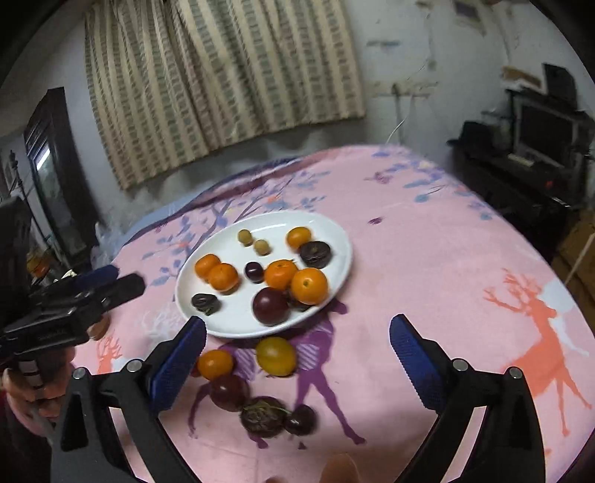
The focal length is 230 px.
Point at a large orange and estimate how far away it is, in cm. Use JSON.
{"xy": [308, 284], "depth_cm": 21.9}
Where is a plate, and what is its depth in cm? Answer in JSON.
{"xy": [234, 321], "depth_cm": 26.5}
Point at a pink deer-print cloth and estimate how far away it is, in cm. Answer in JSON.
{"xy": [434, 257], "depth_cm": 27.0}
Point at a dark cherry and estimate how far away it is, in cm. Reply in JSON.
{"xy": [230, 391], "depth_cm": 17.4}
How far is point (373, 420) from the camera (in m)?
0.148
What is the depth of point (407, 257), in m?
0.285
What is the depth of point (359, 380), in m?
0.183
